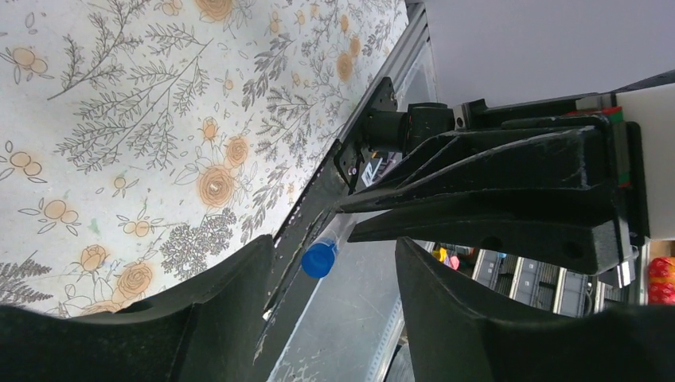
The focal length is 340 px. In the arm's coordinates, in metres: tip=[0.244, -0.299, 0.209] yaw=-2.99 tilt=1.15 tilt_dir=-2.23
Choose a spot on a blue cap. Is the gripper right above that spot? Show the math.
Blue cap: at (317, 262)
Going straight down, the gripper lands at: (109, 192)
Error right in the image ≈ -0.012 m (measured in the arm's xy plane; from this camera angle, the point appears right of the landing spot)
Error up in the image ≈ -0.007 m
Image right, in the arm's axes = (cos(yaw), sin(yaw)) = (cos(-2.99), sin(-2.99)) = (-0.989, -0.151)
Image up, in the arm's axes = (-sin(yaw), cos(yaw)) = (0.151, -0.989)
Move = error right × image right + error up × image up = -0.012 × (-0.989, -0.151) + (-0.007) × (0.151, -0.989) = (0.011, 0.009) m
New position = tip + move = (0.244, -0.299) + (0.011, 0.009) = (0.255, -0.290) m
Distance to move = √(0.011² + 0.009²) = 0.014 m
Lined up (within 0.02 m)? 0.014 < 0.02, so yes
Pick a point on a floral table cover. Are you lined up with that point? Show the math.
Floral table cover: at (179, 103)
Going straight down, the gripper lands at: (109, 192)
Error right in the image ≈ 0.060 m
Error up in the image ≈ 0.069 m
Image right, in the arm's axes = (cos(yaw), sin(yaw)) = (cos(-2.99), sin(-2.99)) = (-0.989, -0.151)
Image up, in the arm's axes = (-sin(yaw), cos(yaw)) = (0.151, -0.989)
Move = error right × image right + error up × image up = 0.060 × (-0.989, -0.151) + 0.069 × (0.151, -0.989) = (-0.049, -0.077) m
New position = tip + move = (0.244, -0.299) + (-0.049, -0.077) = (0.195, -0.376) m
Distance to move = √((-0.049)² + (-0.077)²) = 0.091 m
Lined up (within 0.02 m)? 0.091 ≥ 0.02, so no
